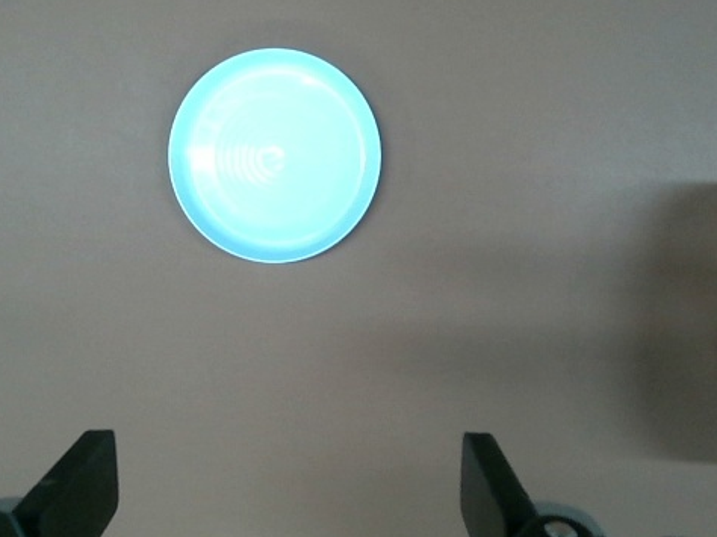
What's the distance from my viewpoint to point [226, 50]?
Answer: 0.51 m.
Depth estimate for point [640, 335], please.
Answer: 0.55 m.
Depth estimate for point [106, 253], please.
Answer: 0.52 m.
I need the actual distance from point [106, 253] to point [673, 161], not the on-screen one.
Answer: 0.52 m.
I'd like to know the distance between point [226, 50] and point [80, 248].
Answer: 0.22 m.
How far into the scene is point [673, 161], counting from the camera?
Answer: 0.53 m.
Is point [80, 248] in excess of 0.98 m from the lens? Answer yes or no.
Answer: No.
